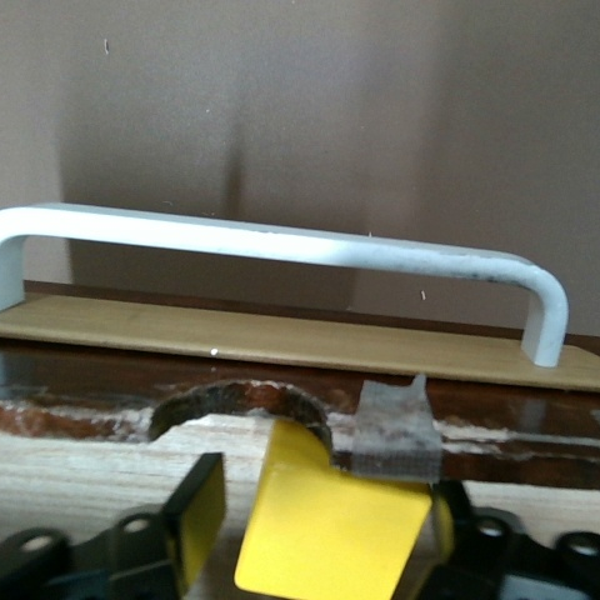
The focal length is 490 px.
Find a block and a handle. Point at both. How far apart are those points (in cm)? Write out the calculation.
Block: pixel (329, 525), depth ≈ 13.8 cm
Handle: pixel (273, 245), depth ≈ 13.1 cm
Difference across the image ≈ 8.1 cm
Depth difference = 13.8 - 13.1 = 0.7 cm
Straight-line distance = √(difference across the image² + depth difference²) = √(8.1² + 0.7²) = 8.1 cm
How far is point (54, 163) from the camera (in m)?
0.265
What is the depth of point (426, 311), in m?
0.301
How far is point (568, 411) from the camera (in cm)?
12.4
